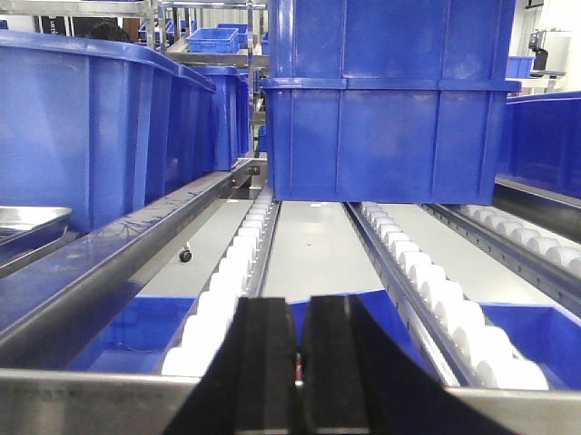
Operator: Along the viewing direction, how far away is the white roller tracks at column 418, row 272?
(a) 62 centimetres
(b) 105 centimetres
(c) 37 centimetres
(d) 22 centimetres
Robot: c
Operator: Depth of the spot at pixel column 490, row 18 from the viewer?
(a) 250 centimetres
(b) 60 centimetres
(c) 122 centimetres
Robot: b
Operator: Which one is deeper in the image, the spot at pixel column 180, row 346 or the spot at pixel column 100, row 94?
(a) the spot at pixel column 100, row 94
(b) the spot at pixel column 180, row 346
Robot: a
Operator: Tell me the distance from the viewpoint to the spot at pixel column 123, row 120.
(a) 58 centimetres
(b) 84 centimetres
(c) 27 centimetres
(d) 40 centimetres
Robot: d
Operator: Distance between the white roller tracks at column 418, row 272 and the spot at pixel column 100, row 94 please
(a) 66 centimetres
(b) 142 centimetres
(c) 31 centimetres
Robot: c
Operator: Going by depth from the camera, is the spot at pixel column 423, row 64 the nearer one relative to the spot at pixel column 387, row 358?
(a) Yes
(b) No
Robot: b
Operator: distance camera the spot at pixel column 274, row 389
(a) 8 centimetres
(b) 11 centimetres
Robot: a
